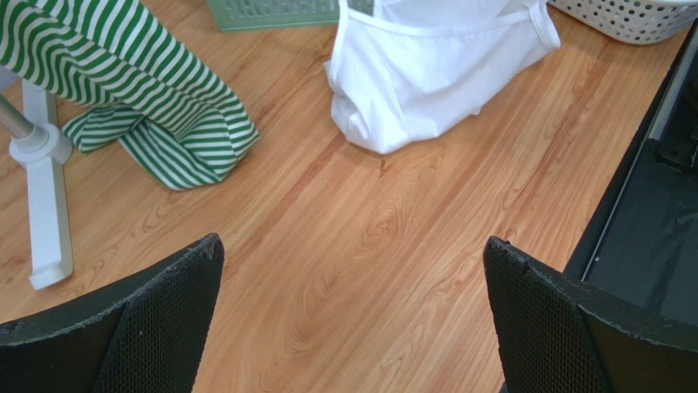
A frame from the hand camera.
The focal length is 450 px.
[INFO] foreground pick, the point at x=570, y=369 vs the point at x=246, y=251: The point at x=570, y=369
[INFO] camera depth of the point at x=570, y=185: 451 mm
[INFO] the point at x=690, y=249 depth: 404 mm
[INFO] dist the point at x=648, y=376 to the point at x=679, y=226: 441 mm
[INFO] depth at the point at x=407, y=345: 393 mm
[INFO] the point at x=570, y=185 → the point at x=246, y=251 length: 336 mm
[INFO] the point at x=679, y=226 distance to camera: 415 mm
